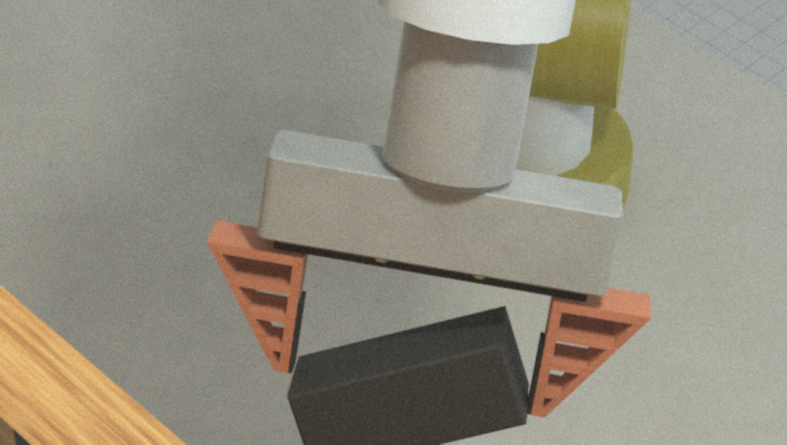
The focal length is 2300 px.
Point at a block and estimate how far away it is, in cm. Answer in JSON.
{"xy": [414, 385], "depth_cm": 79.2}
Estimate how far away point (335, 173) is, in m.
0.771
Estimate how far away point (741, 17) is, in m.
2.799
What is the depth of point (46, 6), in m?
1.439
